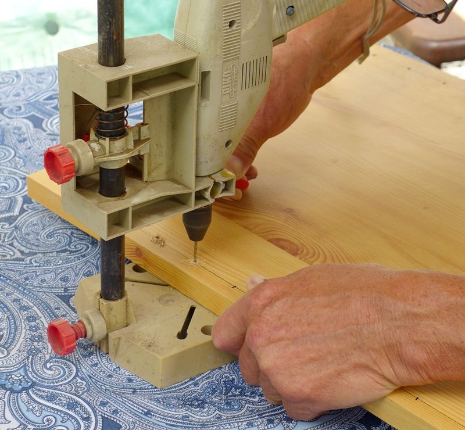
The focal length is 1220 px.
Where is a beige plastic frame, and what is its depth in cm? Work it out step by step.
Location: (164, 135)
Endpoints: (126, 41), (149, 224)
Span in pixels = sqrt((149 - 126)**2 + (224 - 41)**2) = 184 px
Real span ~ 15.5 cm
Distance from the camera = focal length * real span / span in pixels = 1220 * 15.5 / 184 = 102.8 cm
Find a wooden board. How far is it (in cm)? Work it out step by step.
Location: (176, 251)
Endpoints: (29, 196), (304, 265)
Span in pixels = sqrt((304 - 29)**2 + (265 - 196)**2) = 284 px
Real span ~ 28.3 cm
Distance from the camera = focal length * real span / span in pixels = 1220 * 28.3 / 284 = 121.6 cm
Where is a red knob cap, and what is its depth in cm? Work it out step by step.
Location: (58, 164)
Endpoints: (52, 146), (65, 182)
Span in pixels = sqrt((65 - 52)**2 + (182 - 146)**2) = 38 px
Real span ~ 3.0 cm
Distance from the camera = focal length * real span / span in pixels = 1220 * 3.0 / 38 = 96.3 cm
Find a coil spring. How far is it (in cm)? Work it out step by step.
Location: (111, 122)
Endpoints: (96, 135), (127, 109)
Span in pixels = sqrt((127 - 96)**2 + (135 - 109)**2) = 40 px
Real span ~ 3.2 cm
Distance from the camera = focal length * real span / span in pixels = 1220 * 3.2 / 40 = 97.6 cm
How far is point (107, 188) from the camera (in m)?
1.02
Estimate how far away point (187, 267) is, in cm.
118.8
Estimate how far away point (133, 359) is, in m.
1.10
